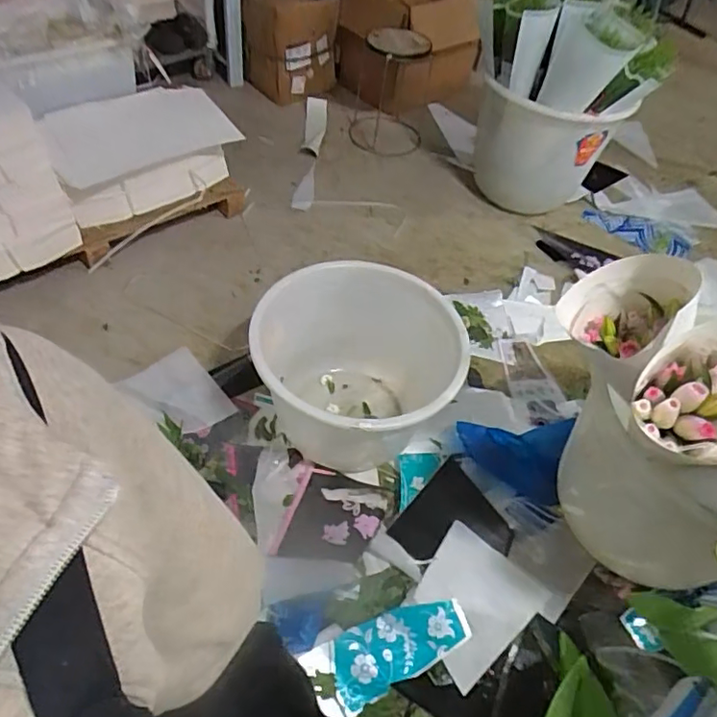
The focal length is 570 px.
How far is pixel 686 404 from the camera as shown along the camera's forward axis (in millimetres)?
971

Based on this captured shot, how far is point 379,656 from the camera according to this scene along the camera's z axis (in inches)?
51.69

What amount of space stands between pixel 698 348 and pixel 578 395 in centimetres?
107.5

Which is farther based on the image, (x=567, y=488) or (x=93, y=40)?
(x=93, y=40)

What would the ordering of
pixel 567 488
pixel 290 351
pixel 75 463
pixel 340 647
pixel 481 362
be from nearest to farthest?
1. pixel 75 463
2. pixel 340 647
3. pixel 567 488
4. pixel 290 351
5. pixel 481 362

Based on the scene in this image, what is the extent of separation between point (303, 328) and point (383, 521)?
61.3 cm

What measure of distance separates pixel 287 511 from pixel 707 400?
1.023 m

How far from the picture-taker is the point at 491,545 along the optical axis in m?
1.530

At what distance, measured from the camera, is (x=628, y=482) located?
1277 mm

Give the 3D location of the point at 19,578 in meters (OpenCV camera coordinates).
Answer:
(-0.098, 0.064, 0.167)

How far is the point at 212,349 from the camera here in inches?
74.85

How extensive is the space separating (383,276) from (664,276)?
2.351ft

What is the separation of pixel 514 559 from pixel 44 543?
151.3cm

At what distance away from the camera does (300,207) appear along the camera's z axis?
8.113 ft

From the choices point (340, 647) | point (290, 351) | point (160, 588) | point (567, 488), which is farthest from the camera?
point (290, 351)

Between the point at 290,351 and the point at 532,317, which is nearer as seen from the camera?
the point at 290,351

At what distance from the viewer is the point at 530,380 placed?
1979 millimetres

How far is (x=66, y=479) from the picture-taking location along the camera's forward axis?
18.2 centimetres

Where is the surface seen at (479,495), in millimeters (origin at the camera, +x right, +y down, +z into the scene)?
(337, 383, 1608)

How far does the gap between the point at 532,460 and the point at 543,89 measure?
1.563 m

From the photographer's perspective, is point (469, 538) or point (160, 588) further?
point (469, 538)

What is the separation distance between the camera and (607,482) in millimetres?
1334

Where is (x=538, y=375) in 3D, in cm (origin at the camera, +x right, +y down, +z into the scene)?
(62.8, 5.9, 200.3)
